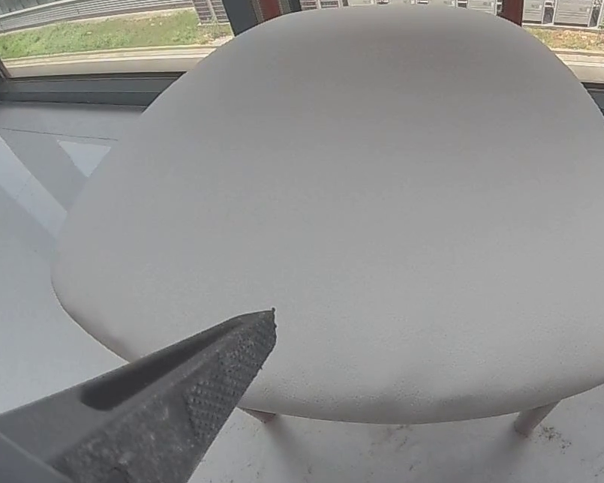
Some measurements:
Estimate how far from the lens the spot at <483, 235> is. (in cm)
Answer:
The spot at <483, 235> sits about 20.0 centimetres away.
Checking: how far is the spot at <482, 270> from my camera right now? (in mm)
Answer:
About 193 millimetres from the camera.
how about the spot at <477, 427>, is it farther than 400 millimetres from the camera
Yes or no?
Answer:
yes
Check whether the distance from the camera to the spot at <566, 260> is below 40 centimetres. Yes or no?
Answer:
yes
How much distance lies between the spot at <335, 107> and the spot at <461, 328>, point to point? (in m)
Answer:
Roughly 0.177 metres.
